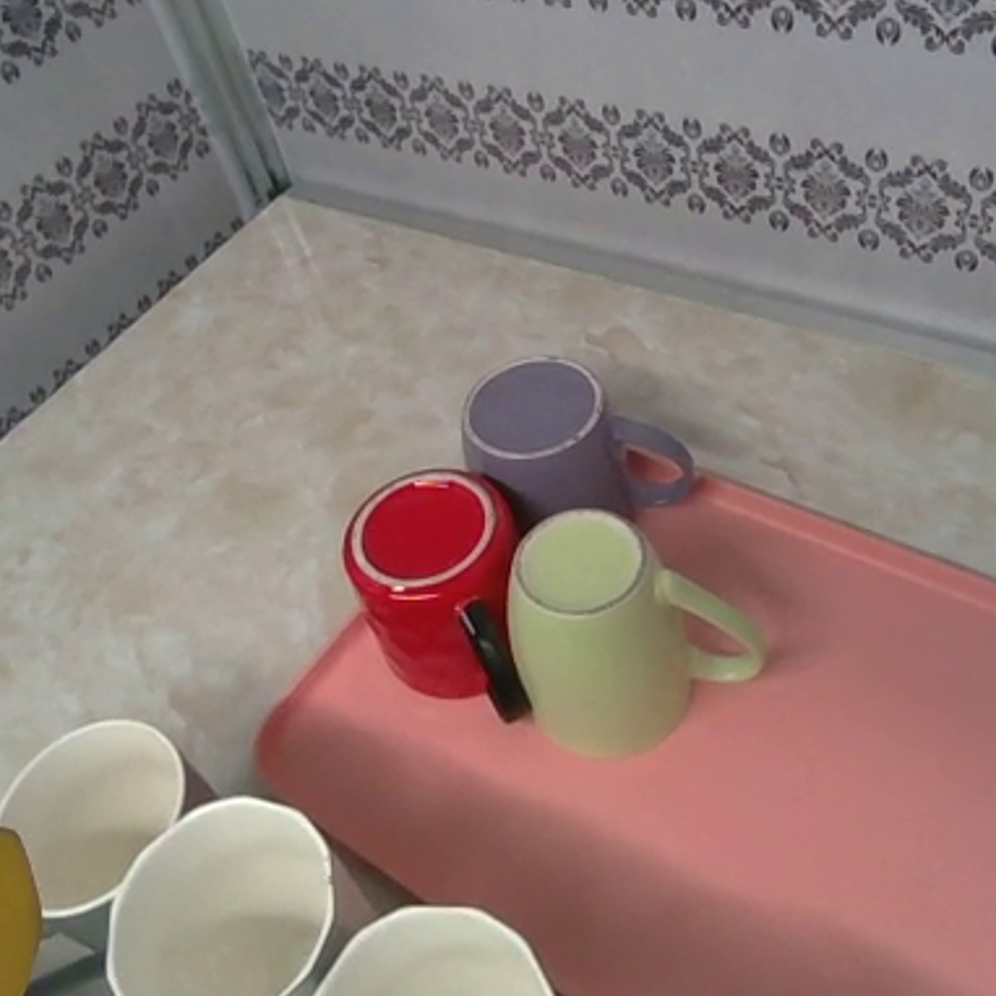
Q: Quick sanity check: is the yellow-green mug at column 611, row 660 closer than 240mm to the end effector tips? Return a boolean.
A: False
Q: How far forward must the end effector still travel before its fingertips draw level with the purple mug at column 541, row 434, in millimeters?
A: 405
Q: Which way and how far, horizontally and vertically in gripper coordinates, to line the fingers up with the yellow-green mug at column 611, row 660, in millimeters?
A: 34 right and 183 down
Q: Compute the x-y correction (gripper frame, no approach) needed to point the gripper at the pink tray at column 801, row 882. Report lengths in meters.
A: 0.115 right and 0.267 down
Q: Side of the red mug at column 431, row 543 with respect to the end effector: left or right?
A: left
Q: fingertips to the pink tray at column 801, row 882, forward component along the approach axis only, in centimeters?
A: 25.0
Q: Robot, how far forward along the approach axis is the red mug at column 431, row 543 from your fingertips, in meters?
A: 0.354
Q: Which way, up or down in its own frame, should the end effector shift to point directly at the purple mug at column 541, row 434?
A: down
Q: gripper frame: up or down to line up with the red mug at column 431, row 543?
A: down
